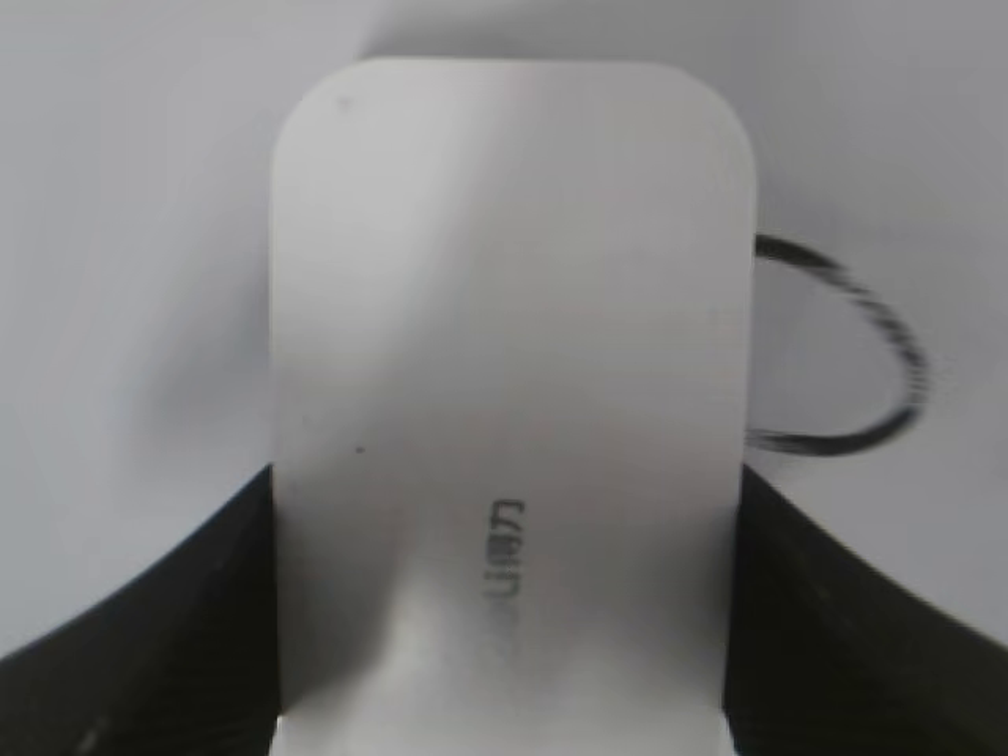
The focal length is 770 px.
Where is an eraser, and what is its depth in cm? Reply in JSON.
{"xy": [504, 315], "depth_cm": 9.4}
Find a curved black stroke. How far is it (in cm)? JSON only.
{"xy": [889, 430], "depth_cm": 13.4}
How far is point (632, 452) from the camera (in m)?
0.097
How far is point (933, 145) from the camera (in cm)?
12.5
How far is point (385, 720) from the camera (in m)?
0.101
